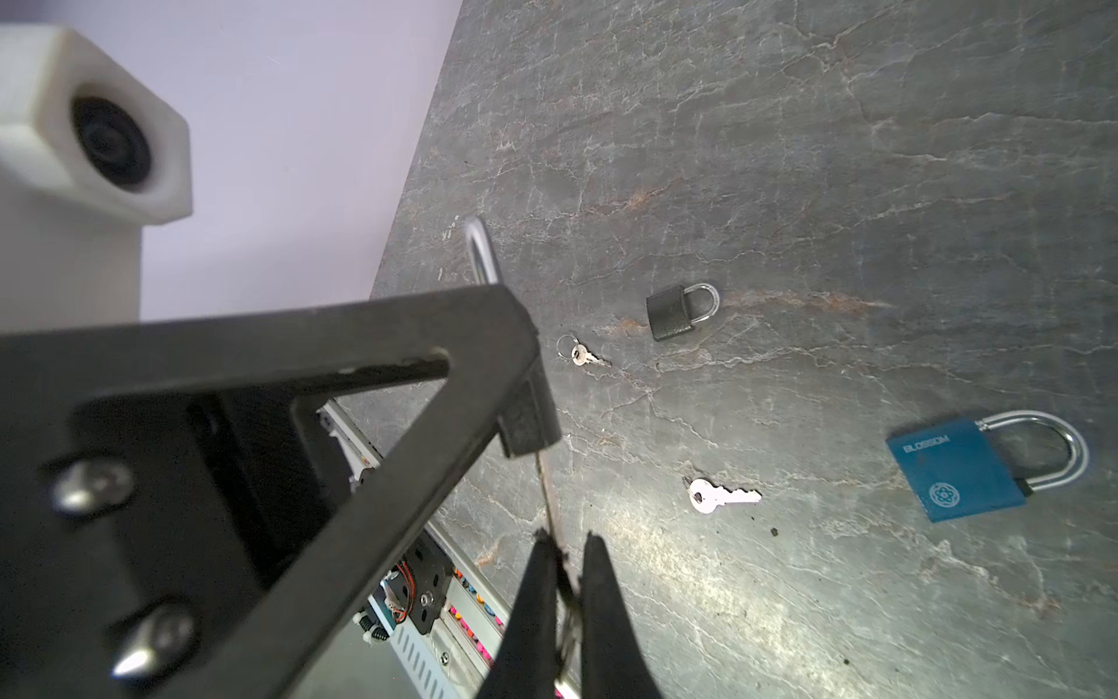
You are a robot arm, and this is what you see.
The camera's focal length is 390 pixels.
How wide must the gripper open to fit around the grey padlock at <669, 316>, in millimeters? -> Around 31mm, I'd say.
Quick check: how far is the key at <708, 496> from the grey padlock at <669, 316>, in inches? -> Roughly 4.5in in a straight line.
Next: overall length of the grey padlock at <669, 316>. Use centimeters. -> Roughly 5.0cm.
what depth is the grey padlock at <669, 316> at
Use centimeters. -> The depth is 27.9cm.
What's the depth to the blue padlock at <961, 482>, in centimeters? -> Estimated at 17.8cm.
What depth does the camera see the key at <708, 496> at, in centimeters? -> The depth is 25.3cm.
